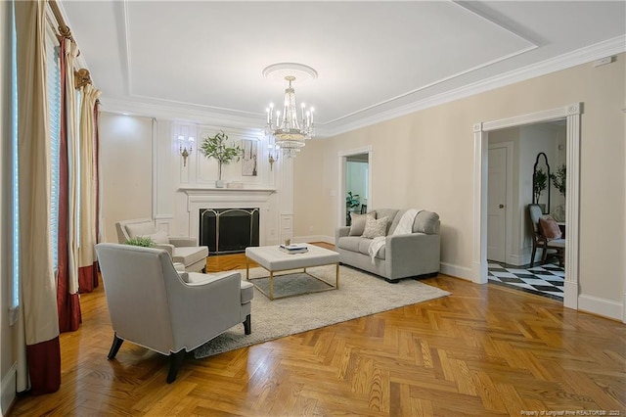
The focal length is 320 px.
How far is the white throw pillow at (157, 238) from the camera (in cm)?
412.9
